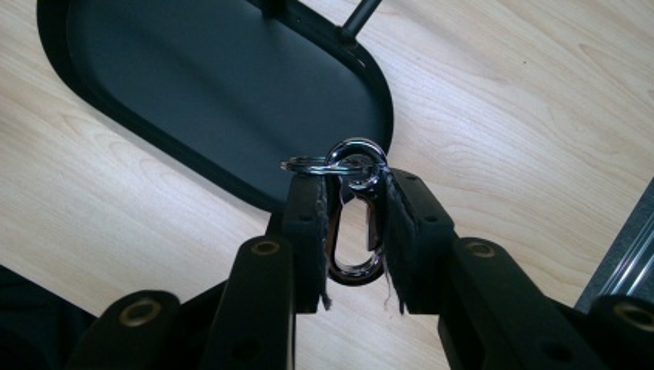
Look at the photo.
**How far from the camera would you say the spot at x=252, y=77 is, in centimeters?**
28.9

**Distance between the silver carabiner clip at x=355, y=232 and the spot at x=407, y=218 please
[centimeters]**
22.0

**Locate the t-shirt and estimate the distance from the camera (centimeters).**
not in view

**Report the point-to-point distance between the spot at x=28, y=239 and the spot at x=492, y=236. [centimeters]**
41.0

